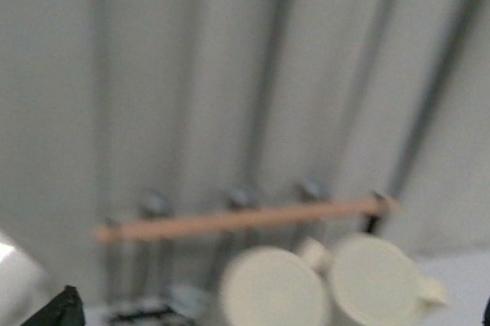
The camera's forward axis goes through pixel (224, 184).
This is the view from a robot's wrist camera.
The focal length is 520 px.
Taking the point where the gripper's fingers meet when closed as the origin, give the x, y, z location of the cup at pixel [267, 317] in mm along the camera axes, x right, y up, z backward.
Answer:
(19, -66, -242)
